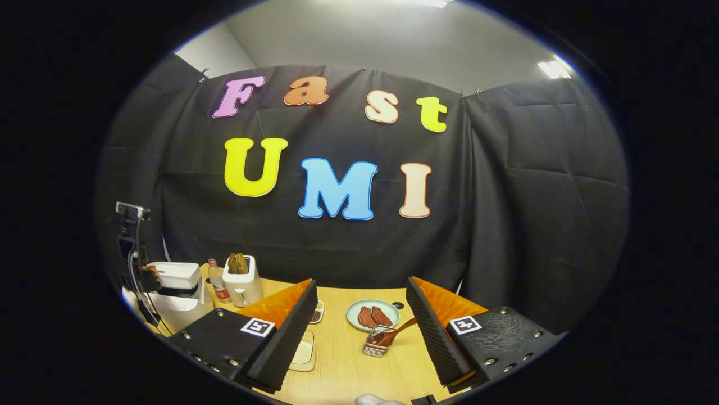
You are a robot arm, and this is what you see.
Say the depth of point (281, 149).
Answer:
73.2 cm
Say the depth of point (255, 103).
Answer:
67.9 cm
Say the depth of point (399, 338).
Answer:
44.1 cm
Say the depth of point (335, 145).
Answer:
78.5 cm
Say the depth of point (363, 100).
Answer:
80.0 cm
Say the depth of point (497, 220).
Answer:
70.8 cm
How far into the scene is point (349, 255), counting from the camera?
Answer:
83.8 cm
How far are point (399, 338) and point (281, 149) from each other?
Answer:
97.8 cm
